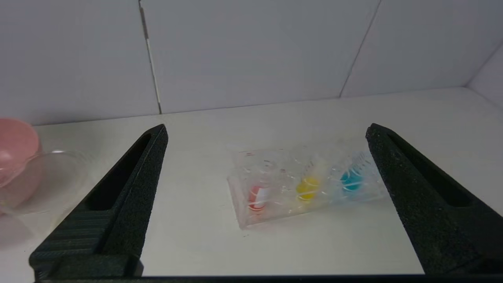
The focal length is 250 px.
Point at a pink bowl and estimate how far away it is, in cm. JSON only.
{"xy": [20, 142], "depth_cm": 36.8}
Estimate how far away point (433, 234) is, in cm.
7.5
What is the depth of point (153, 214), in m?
0.36
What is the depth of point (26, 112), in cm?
42.0
